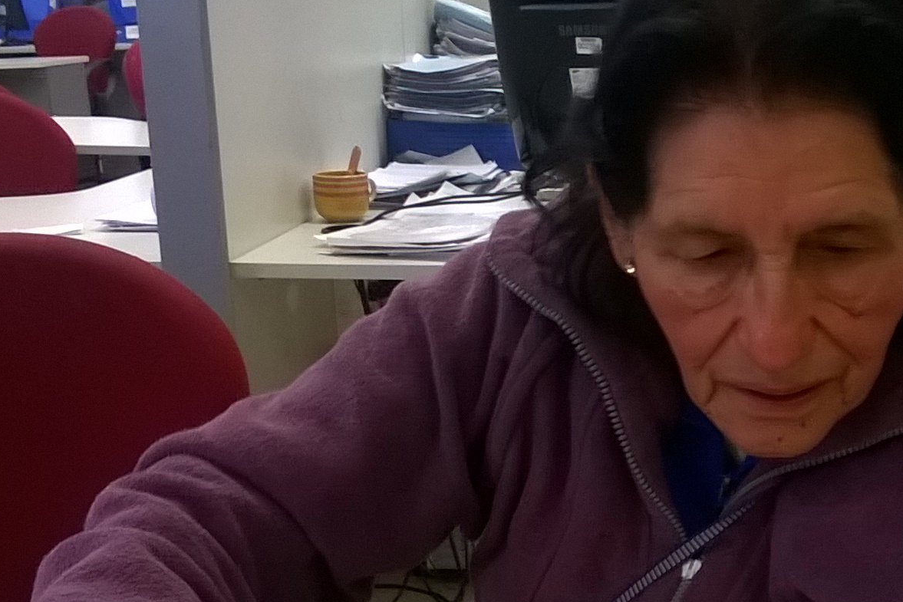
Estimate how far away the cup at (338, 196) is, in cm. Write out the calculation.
Endpoints: (312, 193), (371, 193)
Real size ≈ 10.5 cm
Size in pixels = 371 - 312 = 59 px
Focal length ≈ 1630 px
Distance = focal length · real size / size in pixels = 1630 · 10.5 / 59 = 290.1 cm
